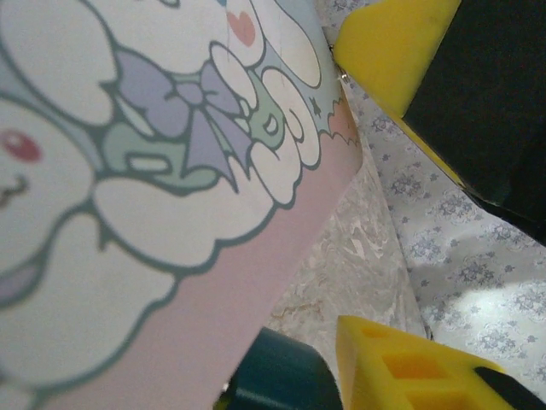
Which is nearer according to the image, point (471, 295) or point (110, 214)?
point (110, 214)

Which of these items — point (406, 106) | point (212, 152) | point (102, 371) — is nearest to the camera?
point (102, 371)

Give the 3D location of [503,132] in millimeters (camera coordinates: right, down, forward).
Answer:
(53, -17, 78)

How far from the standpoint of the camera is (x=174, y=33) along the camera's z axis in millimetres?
60

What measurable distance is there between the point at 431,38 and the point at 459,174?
0.037 meters

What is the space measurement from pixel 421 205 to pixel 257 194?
578 mm

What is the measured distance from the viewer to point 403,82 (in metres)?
0.094

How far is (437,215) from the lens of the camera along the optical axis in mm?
574

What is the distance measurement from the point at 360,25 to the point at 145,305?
103mm

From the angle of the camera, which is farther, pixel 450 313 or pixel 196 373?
pixel 450 313

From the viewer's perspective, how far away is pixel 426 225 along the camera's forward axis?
1.915 feet

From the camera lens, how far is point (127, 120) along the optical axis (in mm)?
51

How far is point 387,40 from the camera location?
98mm

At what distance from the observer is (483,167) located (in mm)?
81

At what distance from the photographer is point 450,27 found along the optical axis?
0.278ft

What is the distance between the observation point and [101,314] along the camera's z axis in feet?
0.140

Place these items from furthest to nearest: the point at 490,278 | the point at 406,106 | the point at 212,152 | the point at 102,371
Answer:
the point at 490,278 > the point at 406,106 > the point at 212,152 > the point at 102,371

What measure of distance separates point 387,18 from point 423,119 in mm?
34

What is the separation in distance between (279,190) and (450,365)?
0.049 metres

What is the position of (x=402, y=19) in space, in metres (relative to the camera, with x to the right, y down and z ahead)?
(0.036, -0.053, 0.095)

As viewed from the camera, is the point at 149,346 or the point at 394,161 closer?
the point at 149,346

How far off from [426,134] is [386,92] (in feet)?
0.060

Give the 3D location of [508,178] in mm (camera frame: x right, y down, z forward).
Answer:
(55, -6, 78)
